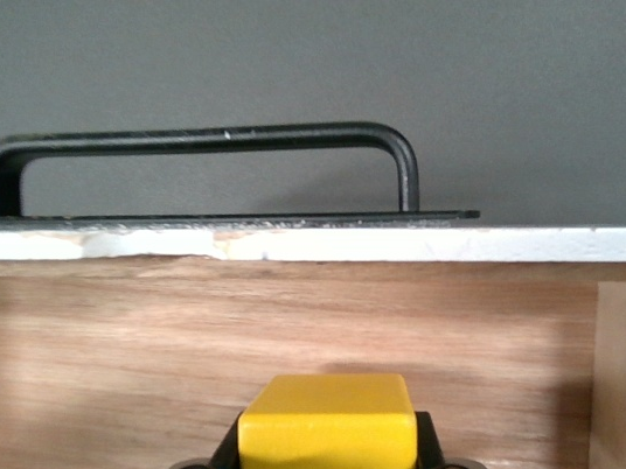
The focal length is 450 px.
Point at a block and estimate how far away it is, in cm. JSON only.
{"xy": [326, 442], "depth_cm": 12.2}
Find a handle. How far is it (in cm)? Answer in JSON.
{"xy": [7, 158], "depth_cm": 16.5}
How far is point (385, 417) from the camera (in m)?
0.122
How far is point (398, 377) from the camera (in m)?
0.162
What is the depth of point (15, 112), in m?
0.317
